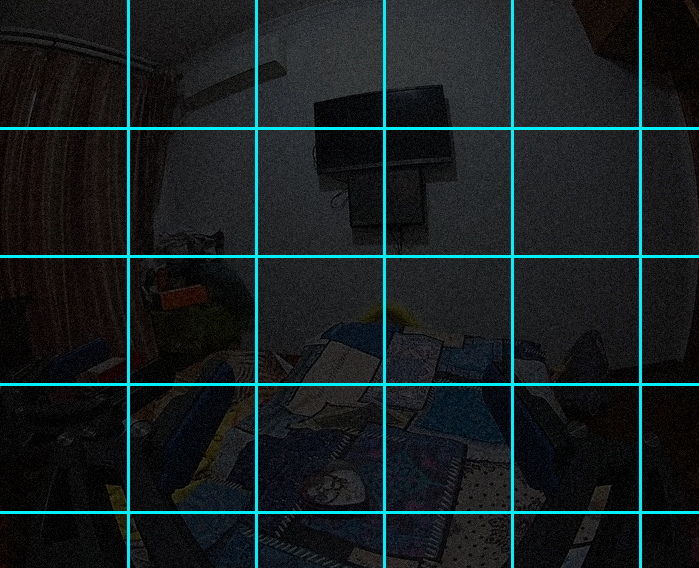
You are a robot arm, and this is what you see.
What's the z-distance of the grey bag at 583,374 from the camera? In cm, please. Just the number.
116
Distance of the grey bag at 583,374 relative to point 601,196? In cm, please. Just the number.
96
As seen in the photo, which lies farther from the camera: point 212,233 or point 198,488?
point 212,233
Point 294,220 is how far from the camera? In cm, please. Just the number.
179
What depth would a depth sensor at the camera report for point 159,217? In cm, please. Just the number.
207
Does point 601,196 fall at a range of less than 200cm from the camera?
yes
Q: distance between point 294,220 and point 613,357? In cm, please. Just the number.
218
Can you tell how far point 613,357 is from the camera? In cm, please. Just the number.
132
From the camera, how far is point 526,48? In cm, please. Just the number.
115
